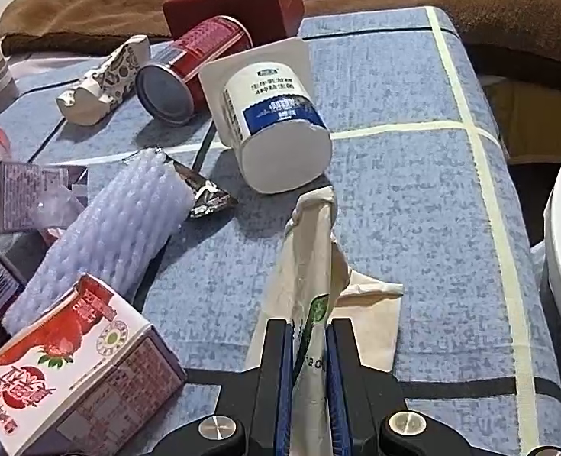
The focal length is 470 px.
The z-distance from the camera to the spot at pixel <459, 166> is 22.1 centimetres.
Seen from the camera, the spot at pixel <20, 221> lies at a depth of 20.8 centimetres.
The direct distance between the spot at pixel <504, 337> and the spot at pixel <420, 353> works out to 3.1 centimetres.
The camera's distance to the spot at pixel <221, 88> is greater than its distance to the spot at pixel <420, 353> by 8.4 centimetres.
